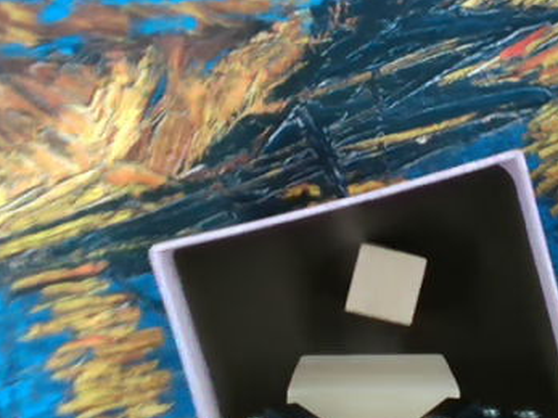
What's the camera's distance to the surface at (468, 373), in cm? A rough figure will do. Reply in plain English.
Relative to the camera, the surface at (468, 373) sits at a depth of 34 cm.
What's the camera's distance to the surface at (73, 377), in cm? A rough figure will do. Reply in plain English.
Relative to the camera, the surface at (73, 377) sits at a depth of 36 cm.
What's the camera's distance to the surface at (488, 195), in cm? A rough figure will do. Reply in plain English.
Relative to the camera, the surface at (488, 195) sits at a depth of 32 cm.
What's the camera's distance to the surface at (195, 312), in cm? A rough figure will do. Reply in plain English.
Relative to the camera, the surface at (195, 312) sits at a depth of 32 cm.
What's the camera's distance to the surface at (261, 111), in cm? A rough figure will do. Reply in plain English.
Relative to the camera, the surface at (261, 111) sits at a depth of 35 cm.
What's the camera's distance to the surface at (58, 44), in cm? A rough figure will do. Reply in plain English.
Relative to the camera, the surface at (58, 44) sits at a depth of 36 cm.
